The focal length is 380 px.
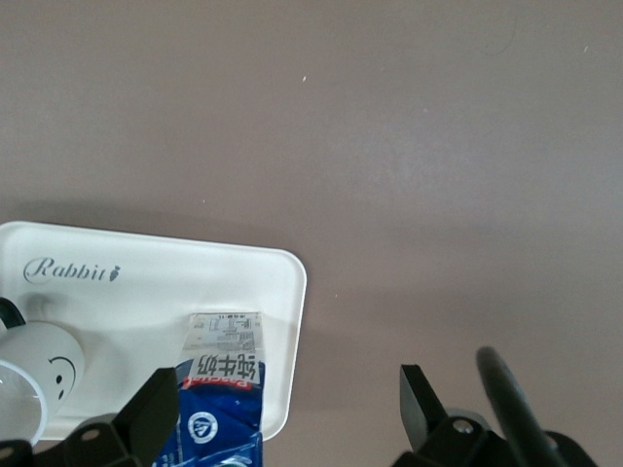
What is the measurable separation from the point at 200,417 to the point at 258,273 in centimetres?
17.7

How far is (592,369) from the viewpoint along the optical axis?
1.624ft

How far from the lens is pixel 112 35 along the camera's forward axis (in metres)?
0.348

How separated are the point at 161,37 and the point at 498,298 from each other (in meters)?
0.467

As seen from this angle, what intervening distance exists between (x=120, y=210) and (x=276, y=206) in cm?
15.5

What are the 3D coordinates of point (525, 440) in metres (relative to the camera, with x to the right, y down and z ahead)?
(0.055, 0.053, 0.097)

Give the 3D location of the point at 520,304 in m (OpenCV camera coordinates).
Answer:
(0.255, 0.085, 0.462)

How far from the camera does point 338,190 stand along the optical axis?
0.404 metres

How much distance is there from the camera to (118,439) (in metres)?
0.101

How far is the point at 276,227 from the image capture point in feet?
1.310

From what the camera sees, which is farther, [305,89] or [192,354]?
[305,89]

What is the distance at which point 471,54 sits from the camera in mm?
406

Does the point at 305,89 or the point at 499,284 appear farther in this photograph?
the point at 499,284

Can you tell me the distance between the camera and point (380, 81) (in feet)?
1.293

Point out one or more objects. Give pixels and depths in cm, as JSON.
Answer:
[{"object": "cup", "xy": [34, 374], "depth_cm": 30.1}, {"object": "milk", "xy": [222, 390], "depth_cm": 25.0}, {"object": "tray", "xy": [196, 273], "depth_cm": 38.9}]

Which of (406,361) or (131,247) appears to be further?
(406,361)

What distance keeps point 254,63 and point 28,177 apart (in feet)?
0.794

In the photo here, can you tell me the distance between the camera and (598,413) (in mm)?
507
